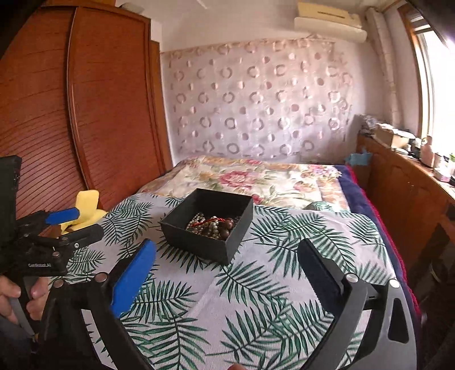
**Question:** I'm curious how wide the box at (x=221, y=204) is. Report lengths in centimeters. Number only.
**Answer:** 13.8

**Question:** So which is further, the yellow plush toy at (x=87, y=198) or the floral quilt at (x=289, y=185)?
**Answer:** floral quilt

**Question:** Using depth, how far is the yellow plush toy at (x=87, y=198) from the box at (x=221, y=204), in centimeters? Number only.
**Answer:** 56.8

